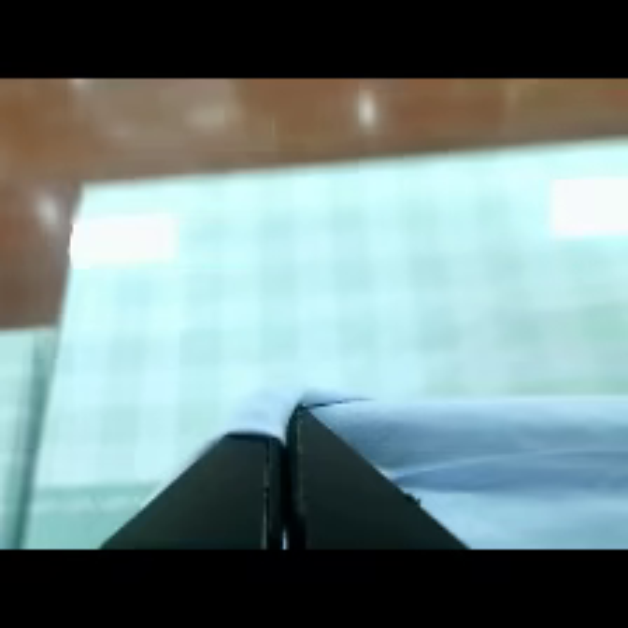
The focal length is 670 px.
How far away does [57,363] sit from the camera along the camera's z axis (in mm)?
670

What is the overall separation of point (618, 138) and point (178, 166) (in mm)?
480

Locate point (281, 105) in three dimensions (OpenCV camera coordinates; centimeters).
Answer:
(-1.3, -25.9, 79.2)

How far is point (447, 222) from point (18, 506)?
494 mm

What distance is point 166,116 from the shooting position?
0.808 m

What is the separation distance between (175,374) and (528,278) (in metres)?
0.354

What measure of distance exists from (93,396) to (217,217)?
0.231 meters

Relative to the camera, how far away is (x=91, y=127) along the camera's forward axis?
2.671 feet

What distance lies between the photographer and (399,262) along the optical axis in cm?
67.9

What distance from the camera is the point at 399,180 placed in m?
0.725

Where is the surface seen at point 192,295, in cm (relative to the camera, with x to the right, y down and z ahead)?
(-10.3, -3.0, 68.8)

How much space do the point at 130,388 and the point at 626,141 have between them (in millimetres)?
573

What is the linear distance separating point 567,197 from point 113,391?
496mm

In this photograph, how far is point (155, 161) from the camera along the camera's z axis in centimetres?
77.7

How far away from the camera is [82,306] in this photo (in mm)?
697

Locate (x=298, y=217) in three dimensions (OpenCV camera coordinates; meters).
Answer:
(0.006, -0.115, 0.718)

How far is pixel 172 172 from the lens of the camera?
76.7 cm

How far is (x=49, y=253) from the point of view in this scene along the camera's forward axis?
28.90 inches
